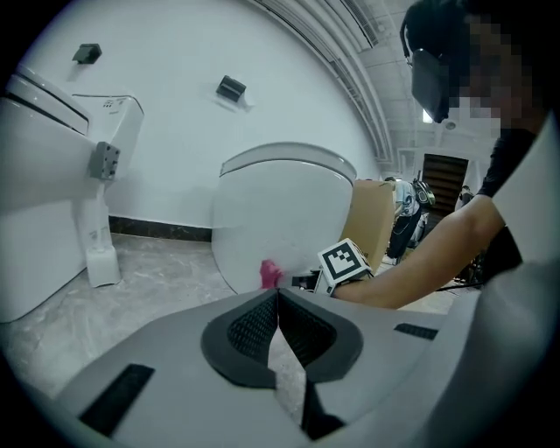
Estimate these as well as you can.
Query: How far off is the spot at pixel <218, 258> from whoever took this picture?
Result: 54.3 centimetres
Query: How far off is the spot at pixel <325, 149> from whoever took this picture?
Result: 26.4 centimetres
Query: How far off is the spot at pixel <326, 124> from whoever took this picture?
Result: 131.0 centimetres
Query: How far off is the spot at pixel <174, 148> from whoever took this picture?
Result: 57.2 centimetres
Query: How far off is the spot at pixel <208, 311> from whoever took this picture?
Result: 6.9 centimetres
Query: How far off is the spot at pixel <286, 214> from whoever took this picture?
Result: 29.9 centimetres
